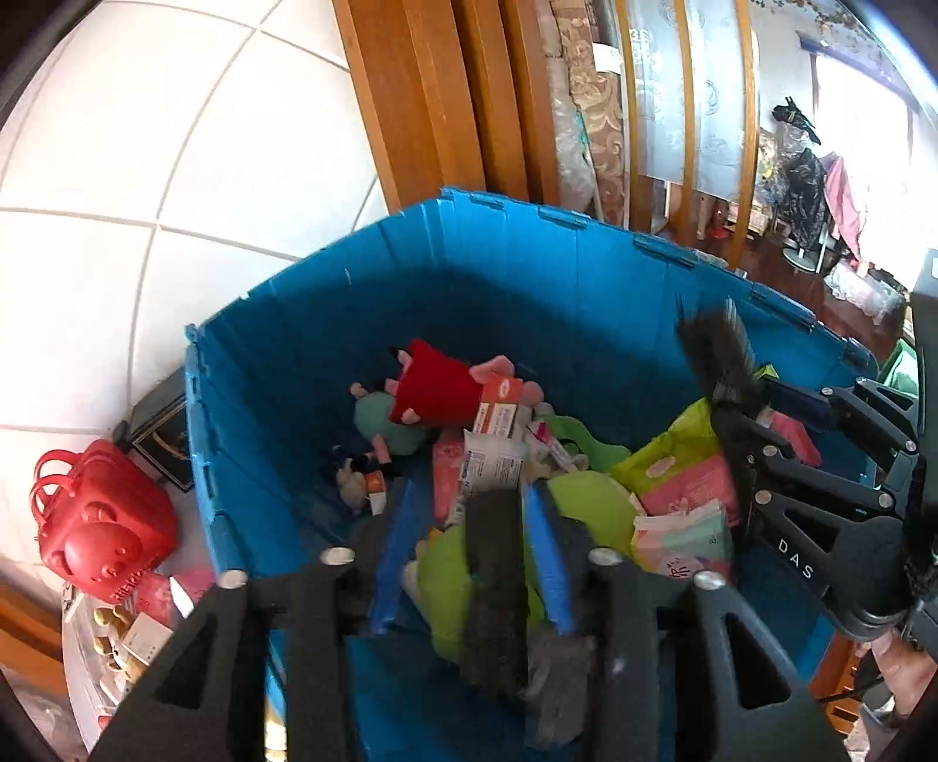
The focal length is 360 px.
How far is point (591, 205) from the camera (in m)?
0.923
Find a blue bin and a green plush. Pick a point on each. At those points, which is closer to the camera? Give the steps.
Blue bin: pixel (561, 292), depth ≈ 37.8 cm
Green plush: pixel (373, 408), depth ≈ 47.8 cm
Comparison: 37.8 < 47.8
Closer to the camera: blue bin
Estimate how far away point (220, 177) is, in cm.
43.4
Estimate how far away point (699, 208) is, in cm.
100.4
